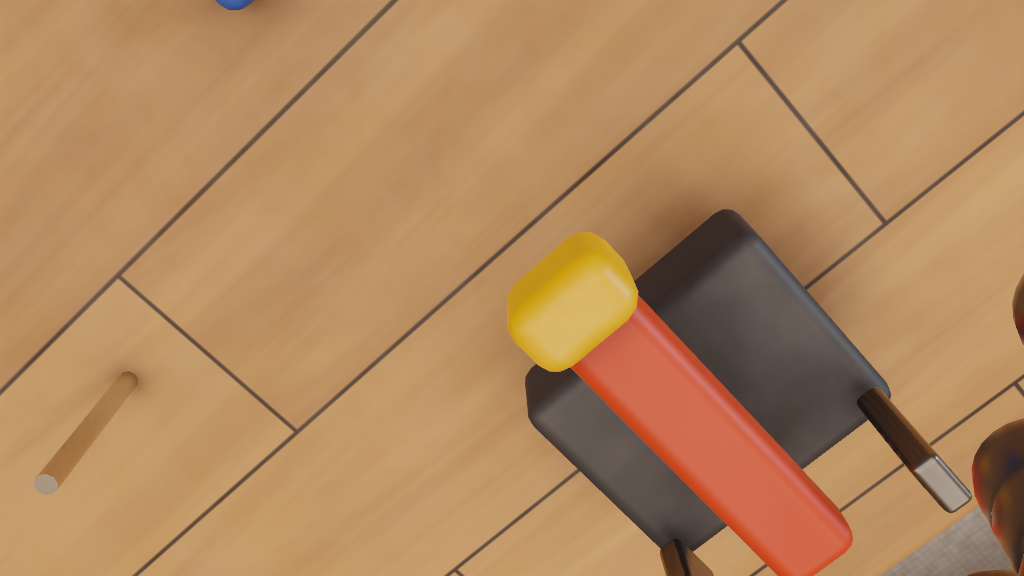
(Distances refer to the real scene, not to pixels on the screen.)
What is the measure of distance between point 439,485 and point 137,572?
0.580 ft

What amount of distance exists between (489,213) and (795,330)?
0.154 meters

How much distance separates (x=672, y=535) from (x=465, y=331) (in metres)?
0.142

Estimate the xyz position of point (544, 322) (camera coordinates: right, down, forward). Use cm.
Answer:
(1.1, 1.2, 32.2)

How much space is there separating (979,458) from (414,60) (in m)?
0.336

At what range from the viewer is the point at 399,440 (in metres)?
0.510

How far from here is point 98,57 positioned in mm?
437

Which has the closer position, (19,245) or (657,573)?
(19,245)

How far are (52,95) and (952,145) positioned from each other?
425 mm

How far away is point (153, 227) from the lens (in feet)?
1.527

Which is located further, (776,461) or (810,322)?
(810,322)

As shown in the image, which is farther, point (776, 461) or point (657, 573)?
point (657, 573)

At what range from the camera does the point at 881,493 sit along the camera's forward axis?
1.740 ft

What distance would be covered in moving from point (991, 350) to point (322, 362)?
1.142ft

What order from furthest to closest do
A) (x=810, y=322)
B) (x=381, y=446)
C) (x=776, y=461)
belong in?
(x=381, y=446)
(x=810, y=322)
(x=776, y=461)

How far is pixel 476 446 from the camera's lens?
0.512m

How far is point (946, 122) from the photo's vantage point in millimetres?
460

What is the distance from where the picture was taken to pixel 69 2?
42.9 cm

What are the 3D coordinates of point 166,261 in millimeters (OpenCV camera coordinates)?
(-170, -13, 472)

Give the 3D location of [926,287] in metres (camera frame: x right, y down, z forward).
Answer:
(0.211, 0.000, 0.489)

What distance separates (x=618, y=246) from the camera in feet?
1.562

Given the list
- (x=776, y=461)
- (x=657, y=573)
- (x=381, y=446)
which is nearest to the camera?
(x=776, y=461)

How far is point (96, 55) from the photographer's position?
1.434 feet
